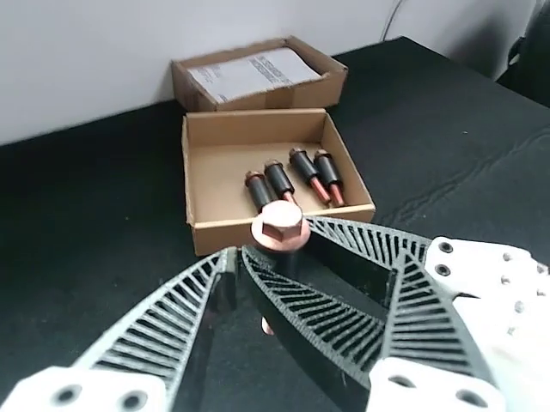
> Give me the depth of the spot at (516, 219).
Approximately 18.3 inches.
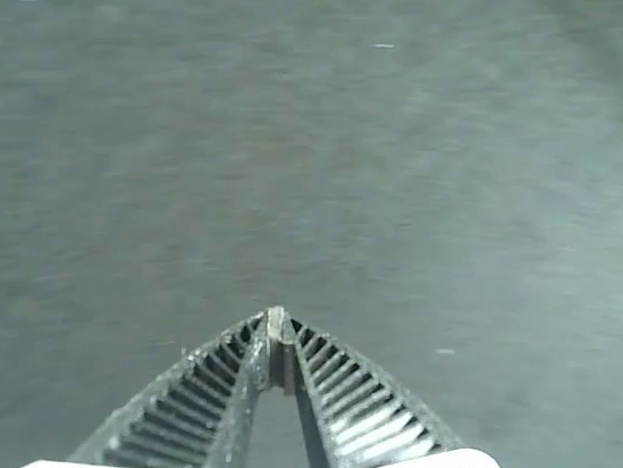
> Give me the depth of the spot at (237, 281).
Approximately 6.5 inches.
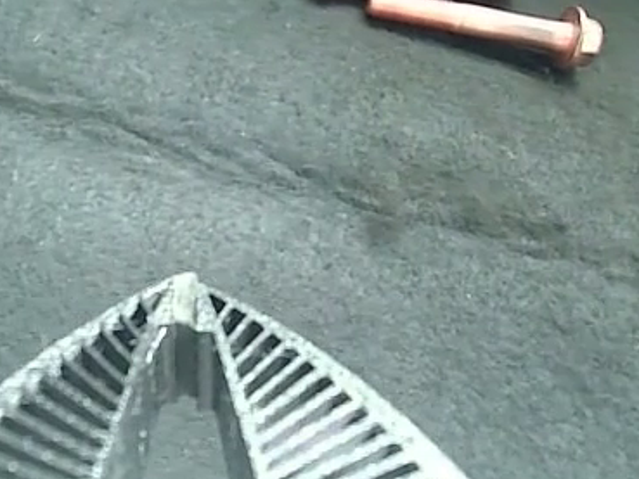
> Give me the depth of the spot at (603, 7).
Approximately 10.6 inches.
